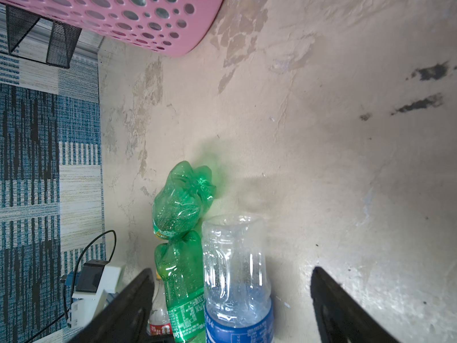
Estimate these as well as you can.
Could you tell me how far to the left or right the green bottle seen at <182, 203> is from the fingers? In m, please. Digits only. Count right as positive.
-0.048
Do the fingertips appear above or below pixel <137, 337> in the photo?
above
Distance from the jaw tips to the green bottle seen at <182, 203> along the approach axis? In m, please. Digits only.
0.100
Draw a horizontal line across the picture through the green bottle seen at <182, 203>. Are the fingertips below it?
yes
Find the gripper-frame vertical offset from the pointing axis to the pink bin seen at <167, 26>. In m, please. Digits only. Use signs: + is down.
-0.126
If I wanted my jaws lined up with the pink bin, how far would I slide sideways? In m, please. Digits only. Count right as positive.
-0.071
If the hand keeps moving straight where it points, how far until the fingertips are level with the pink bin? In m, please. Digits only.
0.209
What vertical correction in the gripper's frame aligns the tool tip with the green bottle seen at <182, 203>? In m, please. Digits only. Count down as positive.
0.030
